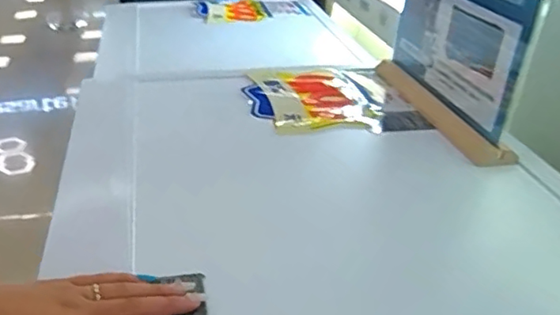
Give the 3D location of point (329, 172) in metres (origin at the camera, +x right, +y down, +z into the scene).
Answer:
(0.059, 0.022, 0.732)

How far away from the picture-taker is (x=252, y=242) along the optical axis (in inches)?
27.83

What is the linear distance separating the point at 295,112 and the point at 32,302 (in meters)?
0.46

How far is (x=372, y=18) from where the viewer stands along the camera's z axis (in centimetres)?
127.7

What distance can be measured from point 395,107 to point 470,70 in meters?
0.11

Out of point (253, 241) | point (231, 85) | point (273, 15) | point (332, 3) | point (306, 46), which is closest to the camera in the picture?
point (253, 241)

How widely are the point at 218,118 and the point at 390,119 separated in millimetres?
224

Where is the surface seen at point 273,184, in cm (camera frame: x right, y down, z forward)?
(-1.2, 3.7, 74.2)

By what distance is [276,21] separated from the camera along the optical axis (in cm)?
132.9

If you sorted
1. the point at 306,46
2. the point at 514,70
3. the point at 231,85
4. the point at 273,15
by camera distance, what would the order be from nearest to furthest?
the point at 514,70
the point at 231,85
the point at 306,46
the point at 273,15

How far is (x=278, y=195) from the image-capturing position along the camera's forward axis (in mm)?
736

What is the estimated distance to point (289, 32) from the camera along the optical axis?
1281mm

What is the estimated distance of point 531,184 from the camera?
60.7cm

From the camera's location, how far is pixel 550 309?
20.75 inches

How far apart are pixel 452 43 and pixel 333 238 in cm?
27.2

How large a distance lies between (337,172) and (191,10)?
0.78 meters

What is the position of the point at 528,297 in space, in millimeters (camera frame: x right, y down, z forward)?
(229, 133, 545)

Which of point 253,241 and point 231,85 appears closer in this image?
point 253,241

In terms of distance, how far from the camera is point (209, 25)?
1329 millimetres

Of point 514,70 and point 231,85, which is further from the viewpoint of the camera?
point 231,85

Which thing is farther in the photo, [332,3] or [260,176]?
[332,3]

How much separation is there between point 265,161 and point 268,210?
2.65 inches

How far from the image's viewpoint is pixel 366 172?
0.71 m
